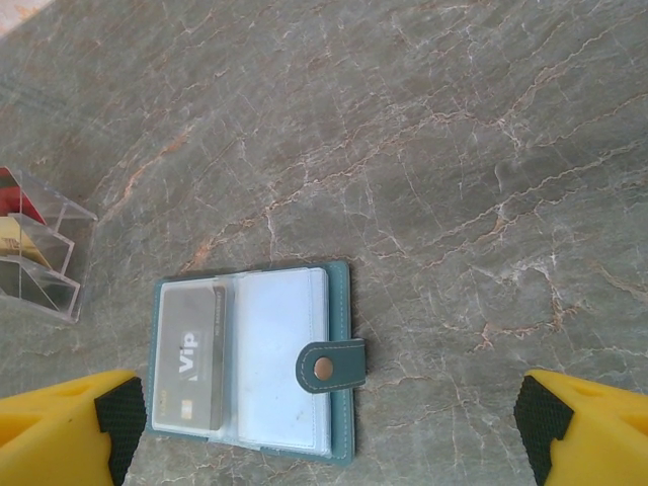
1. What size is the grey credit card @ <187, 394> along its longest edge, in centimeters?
about 9.1 centimeters
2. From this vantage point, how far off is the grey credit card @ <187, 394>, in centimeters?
about 24.9 centimeters
